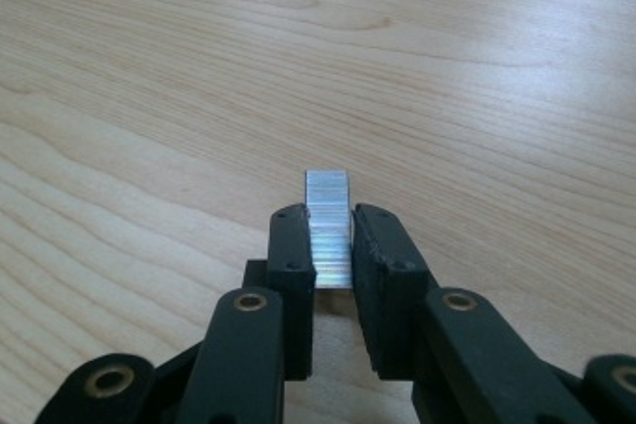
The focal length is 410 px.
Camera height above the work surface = 113 mm.
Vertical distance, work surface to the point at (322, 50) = 0 mm.
